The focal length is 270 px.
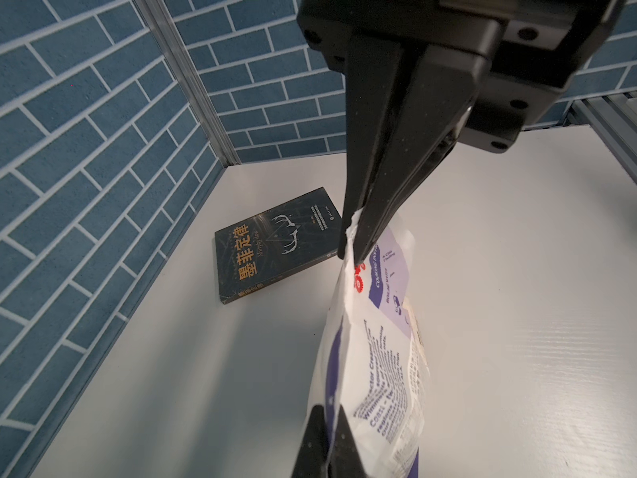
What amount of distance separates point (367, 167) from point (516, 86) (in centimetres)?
5.9

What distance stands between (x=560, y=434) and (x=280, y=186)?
1.640ft

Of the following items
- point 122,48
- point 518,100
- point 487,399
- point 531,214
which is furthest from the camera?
point 122,48

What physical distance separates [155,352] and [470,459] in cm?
38.2

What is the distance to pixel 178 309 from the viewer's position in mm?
404

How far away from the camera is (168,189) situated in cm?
50.7

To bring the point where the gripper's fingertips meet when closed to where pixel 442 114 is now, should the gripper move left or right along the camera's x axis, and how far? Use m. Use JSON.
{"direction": "right", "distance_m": 0.038}

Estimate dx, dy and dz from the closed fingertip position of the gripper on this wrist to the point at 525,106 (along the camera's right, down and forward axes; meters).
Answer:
(0.079, -0.105, 0.014)

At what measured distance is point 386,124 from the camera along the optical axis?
0.334ft

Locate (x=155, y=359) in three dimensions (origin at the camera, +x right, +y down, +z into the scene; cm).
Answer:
(-21.6, 15.1, 35.7)

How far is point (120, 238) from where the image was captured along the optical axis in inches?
16.59

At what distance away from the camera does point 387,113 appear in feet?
0.330

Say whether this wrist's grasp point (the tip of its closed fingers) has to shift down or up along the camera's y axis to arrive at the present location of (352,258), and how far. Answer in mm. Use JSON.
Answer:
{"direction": "up", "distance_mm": 49}

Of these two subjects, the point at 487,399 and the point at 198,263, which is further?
the point at 198,263

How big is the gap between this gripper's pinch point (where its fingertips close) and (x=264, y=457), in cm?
21.9

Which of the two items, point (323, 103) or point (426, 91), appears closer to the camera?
point (426, 91)

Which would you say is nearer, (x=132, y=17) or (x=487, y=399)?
(x=487, y=399)

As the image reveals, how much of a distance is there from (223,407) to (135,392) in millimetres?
131

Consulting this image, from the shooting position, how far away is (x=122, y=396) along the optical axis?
0.335 meters

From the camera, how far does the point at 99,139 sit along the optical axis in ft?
1.322

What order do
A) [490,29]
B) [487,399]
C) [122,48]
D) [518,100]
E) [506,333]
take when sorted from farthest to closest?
[122,48], [506,333], [487,399], [518,100], [490,29]

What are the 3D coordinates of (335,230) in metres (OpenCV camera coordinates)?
(0.027, -0.010, 0.406)

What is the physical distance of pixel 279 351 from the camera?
1.035 feet

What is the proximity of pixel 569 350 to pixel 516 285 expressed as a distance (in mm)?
74

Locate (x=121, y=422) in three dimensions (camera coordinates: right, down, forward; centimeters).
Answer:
(-23.2, 20.3, 31.2)

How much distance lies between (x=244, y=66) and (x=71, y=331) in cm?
50.1

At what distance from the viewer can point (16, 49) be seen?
0.327m
